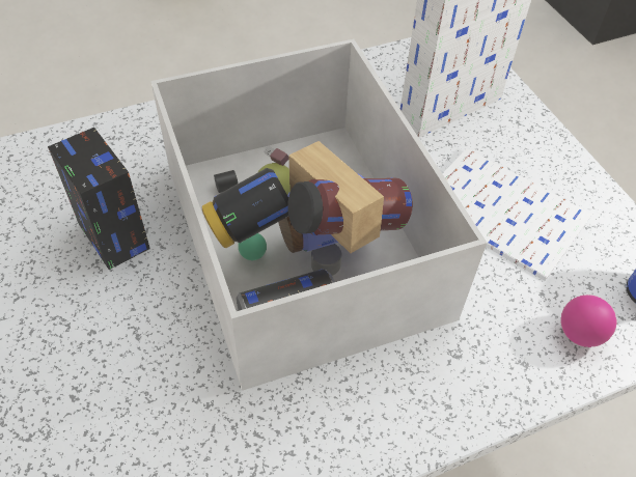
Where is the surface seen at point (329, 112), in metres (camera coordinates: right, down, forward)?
(0.018, -0.201, 1.087)

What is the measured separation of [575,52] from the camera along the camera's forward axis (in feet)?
7.754

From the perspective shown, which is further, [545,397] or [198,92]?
[198,92]

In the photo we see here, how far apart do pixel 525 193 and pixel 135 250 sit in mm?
584

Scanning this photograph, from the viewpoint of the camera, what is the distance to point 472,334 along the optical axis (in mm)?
893

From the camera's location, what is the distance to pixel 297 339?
30.97 inches

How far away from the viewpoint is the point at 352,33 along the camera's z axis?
2397mm

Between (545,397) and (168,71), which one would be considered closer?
(545,397)

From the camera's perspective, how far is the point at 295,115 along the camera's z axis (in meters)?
1.065

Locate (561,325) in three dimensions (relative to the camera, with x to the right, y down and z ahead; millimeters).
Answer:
(314, 112, 876)

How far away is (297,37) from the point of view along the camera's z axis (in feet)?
7.790

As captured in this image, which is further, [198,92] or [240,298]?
[198,92]

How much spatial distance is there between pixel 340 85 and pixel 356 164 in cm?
12.4

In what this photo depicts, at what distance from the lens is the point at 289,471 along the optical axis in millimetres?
777

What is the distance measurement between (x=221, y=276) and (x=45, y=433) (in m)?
0.293

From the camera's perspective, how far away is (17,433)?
796 millimetres

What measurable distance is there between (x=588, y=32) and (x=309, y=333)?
6.699 feet
